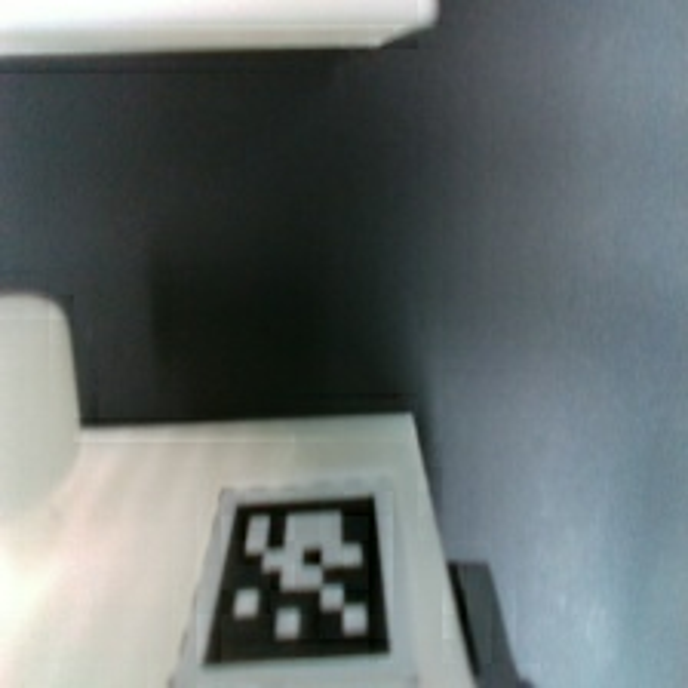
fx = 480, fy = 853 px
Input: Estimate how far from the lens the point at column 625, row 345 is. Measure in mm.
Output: 83 millimetres
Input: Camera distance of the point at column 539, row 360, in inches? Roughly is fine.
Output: 3 inches
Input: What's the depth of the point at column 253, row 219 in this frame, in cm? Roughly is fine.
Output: 8 centimetres
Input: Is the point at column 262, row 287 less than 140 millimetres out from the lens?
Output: Yes
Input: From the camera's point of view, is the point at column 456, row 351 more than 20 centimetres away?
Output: No
